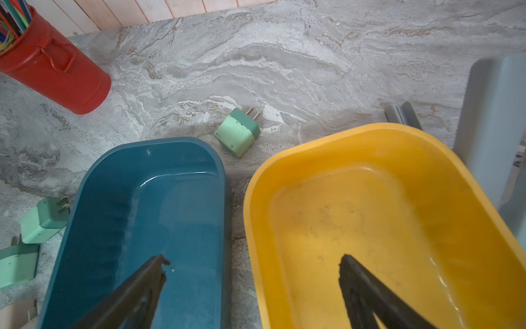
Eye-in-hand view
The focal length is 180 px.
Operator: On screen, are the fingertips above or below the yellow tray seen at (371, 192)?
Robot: Below.
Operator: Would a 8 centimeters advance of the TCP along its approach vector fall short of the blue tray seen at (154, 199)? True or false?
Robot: True.
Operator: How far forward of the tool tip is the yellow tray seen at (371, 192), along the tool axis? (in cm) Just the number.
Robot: 10.0
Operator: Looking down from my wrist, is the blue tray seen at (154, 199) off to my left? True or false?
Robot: True.
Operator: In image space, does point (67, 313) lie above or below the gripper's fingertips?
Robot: Below.
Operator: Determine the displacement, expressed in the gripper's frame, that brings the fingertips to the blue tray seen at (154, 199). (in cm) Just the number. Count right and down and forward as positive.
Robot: -13.8, 6.5, 13.9
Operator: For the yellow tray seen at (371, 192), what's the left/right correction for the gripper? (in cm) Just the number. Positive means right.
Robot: 12.2
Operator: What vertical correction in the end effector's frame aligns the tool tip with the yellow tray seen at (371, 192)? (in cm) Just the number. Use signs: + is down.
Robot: 2.5
